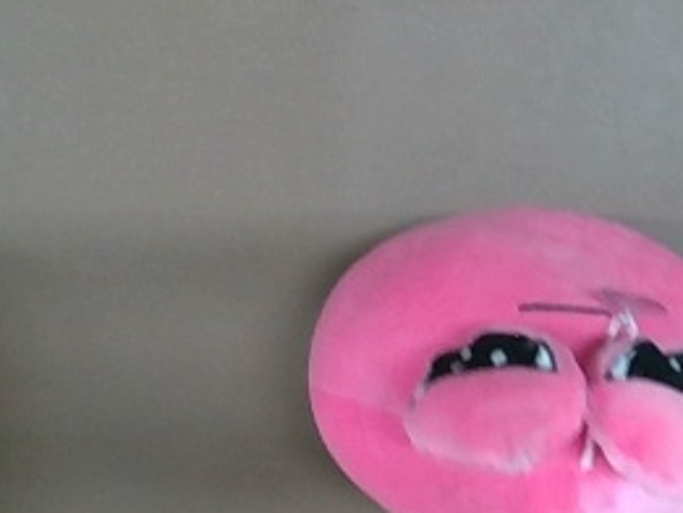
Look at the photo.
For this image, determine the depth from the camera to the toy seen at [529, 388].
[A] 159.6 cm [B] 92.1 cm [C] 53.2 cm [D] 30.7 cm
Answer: D
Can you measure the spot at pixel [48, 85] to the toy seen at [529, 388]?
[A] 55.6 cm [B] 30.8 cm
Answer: B
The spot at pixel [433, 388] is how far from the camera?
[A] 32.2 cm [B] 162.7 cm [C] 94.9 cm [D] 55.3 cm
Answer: A
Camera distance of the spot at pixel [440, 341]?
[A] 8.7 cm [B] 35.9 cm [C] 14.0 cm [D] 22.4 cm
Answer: B
